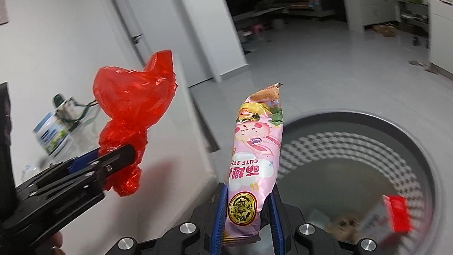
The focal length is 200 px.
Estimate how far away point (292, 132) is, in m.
0.294
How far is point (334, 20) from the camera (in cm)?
357.5
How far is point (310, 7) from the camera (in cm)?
354.6
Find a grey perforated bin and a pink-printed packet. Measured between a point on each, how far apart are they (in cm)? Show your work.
Grey perforated bin: at (339, 159), depth ~ 31.8 cm
Pink-printed packet: at (253, 171), depth ~ 11.6 cm
Difference across the image ~ 15.5 cm
Depth difference = 31.8 - 11.6 = 20.2 cm
Distance = sqrt(difference across the image**2 + depth difference**2) = sqrt(15.5**2 + 20.2**2) = 25.5 cm
